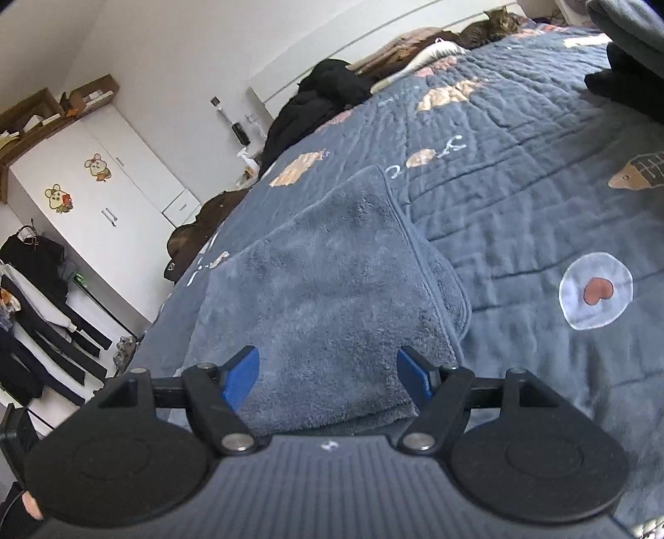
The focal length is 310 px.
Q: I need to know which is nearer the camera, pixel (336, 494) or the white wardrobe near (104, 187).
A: pixel (336, 494)
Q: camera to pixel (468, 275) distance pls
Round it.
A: 25 cm
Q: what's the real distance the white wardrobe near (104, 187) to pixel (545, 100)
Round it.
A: 250 cm
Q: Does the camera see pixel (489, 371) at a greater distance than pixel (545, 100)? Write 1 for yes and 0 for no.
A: 0
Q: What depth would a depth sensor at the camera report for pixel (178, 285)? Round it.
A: 85 cm
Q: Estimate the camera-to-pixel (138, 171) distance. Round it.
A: 205 cm
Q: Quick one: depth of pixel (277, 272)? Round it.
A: 38 cm
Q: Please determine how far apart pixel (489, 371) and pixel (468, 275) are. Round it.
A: 10 cm
